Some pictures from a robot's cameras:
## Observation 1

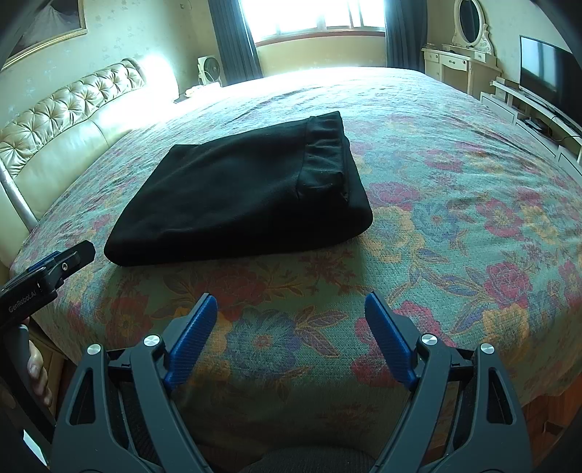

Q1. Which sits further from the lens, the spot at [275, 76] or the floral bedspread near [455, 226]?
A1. spot at [275, 76]

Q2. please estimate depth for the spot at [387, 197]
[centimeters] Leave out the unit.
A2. 23

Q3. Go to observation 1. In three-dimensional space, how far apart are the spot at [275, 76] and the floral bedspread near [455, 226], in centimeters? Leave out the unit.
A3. 141

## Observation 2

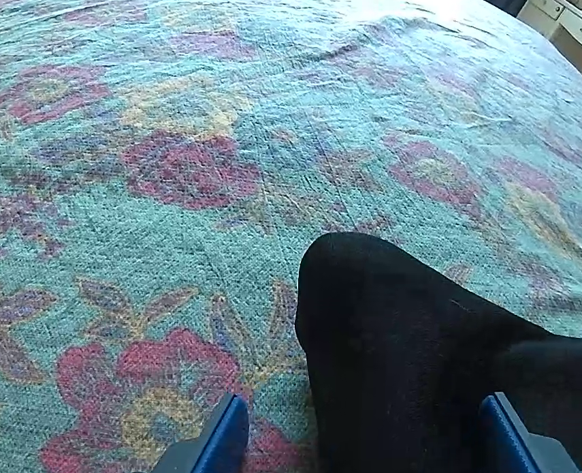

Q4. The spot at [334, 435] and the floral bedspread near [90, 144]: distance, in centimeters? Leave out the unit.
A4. 17

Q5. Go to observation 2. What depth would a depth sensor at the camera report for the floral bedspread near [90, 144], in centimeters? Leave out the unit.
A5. 18

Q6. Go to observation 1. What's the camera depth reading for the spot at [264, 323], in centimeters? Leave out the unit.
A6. 16

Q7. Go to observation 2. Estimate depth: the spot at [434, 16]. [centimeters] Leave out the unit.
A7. 61

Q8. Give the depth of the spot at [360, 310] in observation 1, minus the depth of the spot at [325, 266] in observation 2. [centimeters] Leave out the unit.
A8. 3

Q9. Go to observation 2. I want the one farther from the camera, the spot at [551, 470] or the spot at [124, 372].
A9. spot at [124, 372]

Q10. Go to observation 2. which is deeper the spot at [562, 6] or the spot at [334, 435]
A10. spot at [562, 6]

